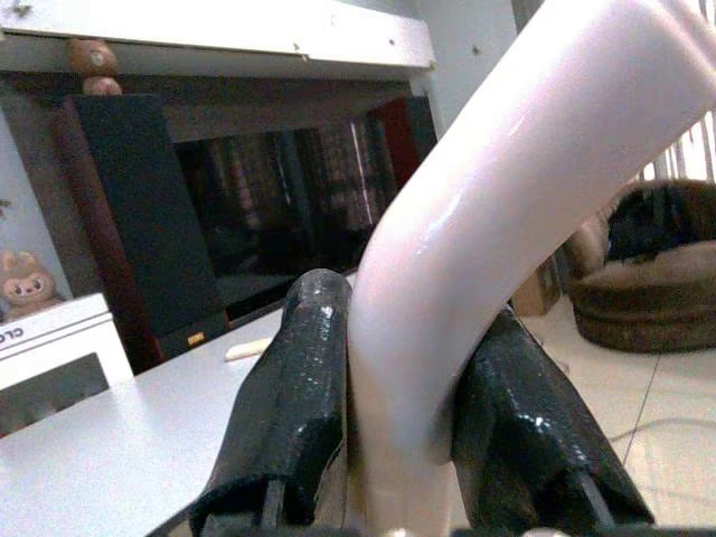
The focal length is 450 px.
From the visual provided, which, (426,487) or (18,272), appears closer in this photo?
(426,487)

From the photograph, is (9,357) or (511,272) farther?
(9,357)

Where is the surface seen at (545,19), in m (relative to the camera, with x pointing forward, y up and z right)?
(0.062, 0.033, 0.026)

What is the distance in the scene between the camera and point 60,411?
964 mm

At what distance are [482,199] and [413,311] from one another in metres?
0.018

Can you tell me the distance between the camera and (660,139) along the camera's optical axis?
6.2 centimetres

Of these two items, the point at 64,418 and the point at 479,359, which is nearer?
the point at 479,359

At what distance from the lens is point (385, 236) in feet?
0.221

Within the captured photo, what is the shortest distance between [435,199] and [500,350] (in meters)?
0.024

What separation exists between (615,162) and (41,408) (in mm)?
1179

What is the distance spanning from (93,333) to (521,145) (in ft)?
3.749

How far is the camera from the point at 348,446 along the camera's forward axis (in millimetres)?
74

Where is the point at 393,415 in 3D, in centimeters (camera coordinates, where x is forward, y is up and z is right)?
(6.9, -2.3, 0.5)

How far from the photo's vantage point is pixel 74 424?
0.863 metres

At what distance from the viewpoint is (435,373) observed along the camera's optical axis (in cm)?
6.6

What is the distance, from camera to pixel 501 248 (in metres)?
0.062

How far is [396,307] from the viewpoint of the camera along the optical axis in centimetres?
6.5
